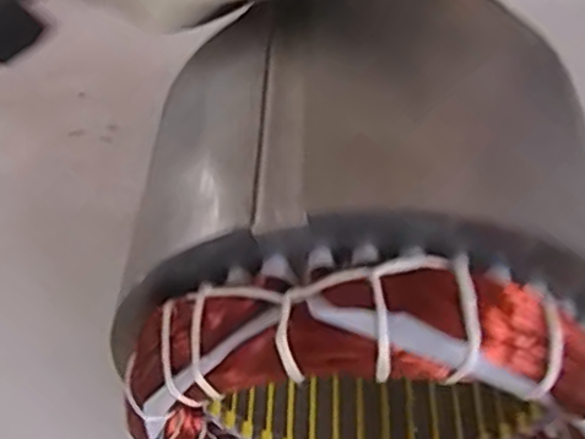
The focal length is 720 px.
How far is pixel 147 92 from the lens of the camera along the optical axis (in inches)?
17.27

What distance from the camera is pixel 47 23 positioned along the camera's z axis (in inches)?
11.60

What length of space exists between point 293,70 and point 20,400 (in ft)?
0.631

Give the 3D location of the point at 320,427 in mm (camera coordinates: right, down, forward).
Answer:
(8, 77, 271)

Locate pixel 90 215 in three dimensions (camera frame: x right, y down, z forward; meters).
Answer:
(-0.112, -0.002, 0.380)

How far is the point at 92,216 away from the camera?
37.9 centimetres

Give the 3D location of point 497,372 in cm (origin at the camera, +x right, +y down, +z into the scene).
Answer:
(4.2, 3.3, 16.4)

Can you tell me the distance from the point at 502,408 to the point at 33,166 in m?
0.282

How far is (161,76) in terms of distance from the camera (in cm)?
44.5

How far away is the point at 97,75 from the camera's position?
45.2 centimetres

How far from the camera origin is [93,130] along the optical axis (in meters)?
0.422

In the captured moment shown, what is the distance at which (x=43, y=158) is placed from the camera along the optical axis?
0.407 metres

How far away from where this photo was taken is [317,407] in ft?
0.898

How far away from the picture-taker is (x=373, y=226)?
18.4 centimetres
